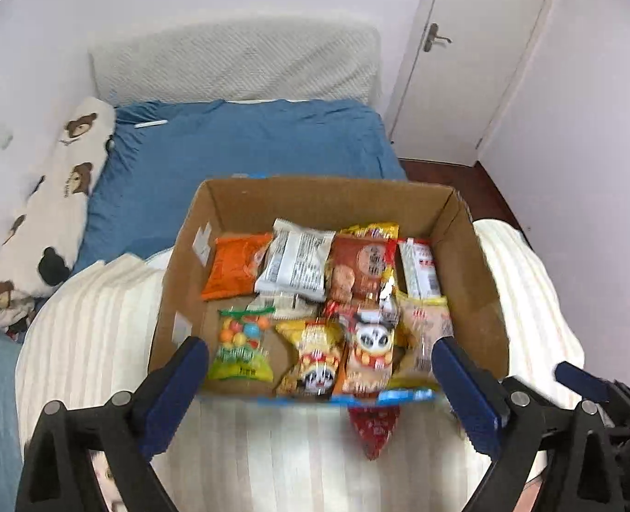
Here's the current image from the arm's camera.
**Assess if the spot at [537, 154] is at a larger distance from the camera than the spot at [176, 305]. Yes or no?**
Yes.

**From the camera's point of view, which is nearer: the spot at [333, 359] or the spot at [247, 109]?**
The spot at [333, 359].

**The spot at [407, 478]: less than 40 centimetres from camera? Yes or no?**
Yes.

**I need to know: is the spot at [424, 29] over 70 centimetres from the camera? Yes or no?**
Yes.

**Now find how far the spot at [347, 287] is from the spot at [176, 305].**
Roughly 18.2 centimetres.

